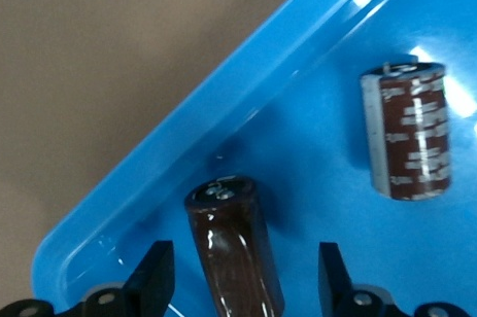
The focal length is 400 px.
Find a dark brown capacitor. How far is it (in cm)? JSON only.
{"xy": [229, 227], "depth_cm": 14.8}
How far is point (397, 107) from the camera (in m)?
0.13
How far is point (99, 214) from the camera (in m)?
0.15
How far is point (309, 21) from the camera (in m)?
0.12
